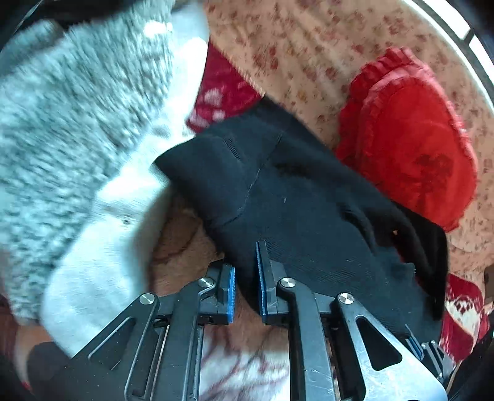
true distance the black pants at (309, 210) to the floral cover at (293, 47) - 36.7cm
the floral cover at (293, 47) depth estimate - 29.8cm
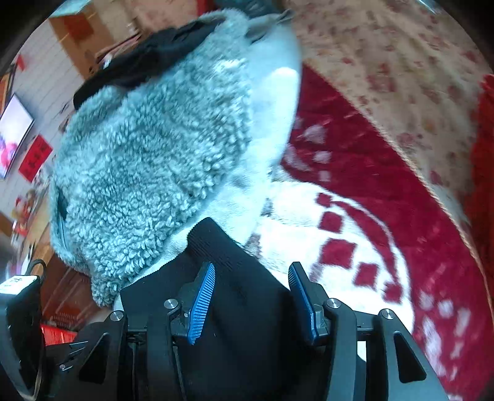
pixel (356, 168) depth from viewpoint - 18.1cm
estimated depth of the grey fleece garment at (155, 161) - 15.7cm
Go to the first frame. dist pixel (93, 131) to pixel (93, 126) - 0.4cm
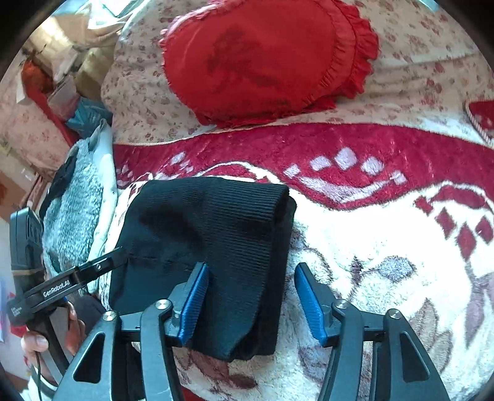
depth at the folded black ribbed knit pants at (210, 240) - 13.3cm
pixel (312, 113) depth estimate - 28.4cm
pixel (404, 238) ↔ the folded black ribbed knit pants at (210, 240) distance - 14.9cm
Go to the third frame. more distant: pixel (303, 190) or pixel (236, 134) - Pixel (236, 134)
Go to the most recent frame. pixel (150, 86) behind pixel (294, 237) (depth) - 28.8cm
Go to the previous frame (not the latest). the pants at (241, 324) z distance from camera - 10.4cm
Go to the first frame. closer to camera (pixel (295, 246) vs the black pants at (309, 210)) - Pixel (295, 246)
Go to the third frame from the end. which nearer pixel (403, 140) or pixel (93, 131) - Pixel (93, 131)
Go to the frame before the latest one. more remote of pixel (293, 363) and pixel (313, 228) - Pixel (313, 228)
